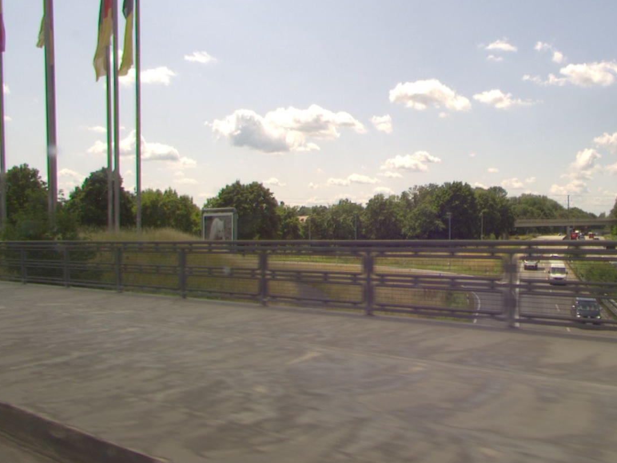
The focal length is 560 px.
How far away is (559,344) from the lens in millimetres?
34130

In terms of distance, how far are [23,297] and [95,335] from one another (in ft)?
18.1

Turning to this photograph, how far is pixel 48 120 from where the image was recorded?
118 ft

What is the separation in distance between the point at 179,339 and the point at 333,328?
6.04 feet

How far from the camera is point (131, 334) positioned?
7.48m

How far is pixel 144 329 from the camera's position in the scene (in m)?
7.82

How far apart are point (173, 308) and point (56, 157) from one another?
122 feet

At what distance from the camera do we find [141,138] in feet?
135

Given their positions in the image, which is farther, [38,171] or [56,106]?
[38,171]

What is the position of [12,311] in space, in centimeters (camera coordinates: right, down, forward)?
(-477, 127, 1015)

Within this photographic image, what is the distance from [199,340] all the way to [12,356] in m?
1.88

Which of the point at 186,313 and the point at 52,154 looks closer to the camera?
the point at 186,313

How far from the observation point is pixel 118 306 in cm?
1018

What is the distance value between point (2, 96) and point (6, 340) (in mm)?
37007

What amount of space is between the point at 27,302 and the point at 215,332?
5487 millimetres

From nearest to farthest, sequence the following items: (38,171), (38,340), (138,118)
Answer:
(38,340) → (138,118) → (38,171)

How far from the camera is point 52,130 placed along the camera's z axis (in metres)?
35.6

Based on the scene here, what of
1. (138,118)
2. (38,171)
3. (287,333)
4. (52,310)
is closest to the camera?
(287,333)

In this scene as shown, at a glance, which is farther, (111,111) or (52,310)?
(111,111)

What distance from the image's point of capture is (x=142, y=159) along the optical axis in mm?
41153

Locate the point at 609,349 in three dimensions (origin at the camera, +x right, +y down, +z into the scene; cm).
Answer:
(1879, 716, 3263)

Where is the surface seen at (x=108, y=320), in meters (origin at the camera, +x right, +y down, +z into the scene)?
(-2.87, 1.25, 8.86)

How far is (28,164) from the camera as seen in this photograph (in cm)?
8664
